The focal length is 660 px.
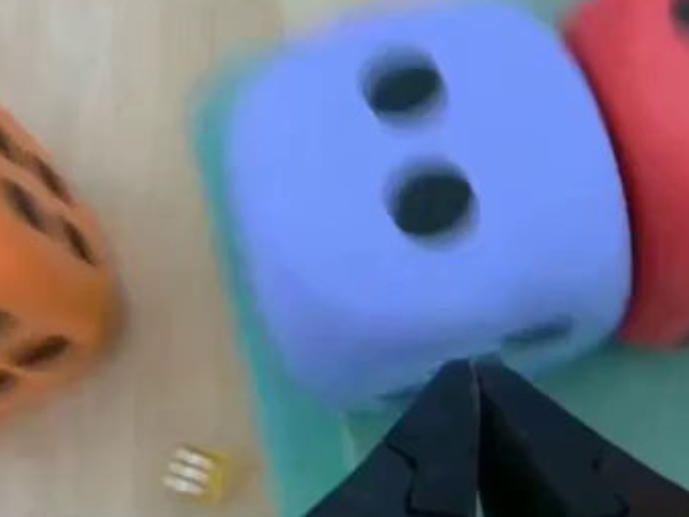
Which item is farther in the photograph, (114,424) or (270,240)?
(114,424)

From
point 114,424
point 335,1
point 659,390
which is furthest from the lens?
point 335,1

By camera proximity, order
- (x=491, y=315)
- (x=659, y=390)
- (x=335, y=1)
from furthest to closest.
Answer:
(x=335, y=1)
(x=659, y=390)
(x=491, y=315)

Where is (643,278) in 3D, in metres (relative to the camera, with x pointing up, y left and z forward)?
(-0.004, -0.064, 0.136)

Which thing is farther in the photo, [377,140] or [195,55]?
[195,55]

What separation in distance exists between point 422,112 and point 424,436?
0.251 ft

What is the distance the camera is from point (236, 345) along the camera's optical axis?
0.21 metres

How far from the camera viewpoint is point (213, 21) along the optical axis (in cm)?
25.1

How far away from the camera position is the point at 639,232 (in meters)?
0.13

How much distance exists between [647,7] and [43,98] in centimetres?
20.9

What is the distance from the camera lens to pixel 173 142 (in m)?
0.24

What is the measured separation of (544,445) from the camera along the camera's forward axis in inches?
2.80

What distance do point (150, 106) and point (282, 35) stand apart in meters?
0.05

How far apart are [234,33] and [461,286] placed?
16.7 cm

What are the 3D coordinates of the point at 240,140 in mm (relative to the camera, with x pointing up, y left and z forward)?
(24, 21, 137)

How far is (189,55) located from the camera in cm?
24.8

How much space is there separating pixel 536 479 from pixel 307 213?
0.236ft

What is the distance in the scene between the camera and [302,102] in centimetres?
13.5

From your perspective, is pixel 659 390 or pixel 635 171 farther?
pixel 659 390

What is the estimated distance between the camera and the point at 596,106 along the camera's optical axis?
12.9 centimetres

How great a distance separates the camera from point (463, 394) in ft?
0.29

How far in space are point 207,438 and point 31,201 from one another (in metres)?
0.08

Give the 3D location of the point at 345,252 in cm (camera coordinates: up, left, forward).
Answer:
(0.1, -0.1, 12.2)
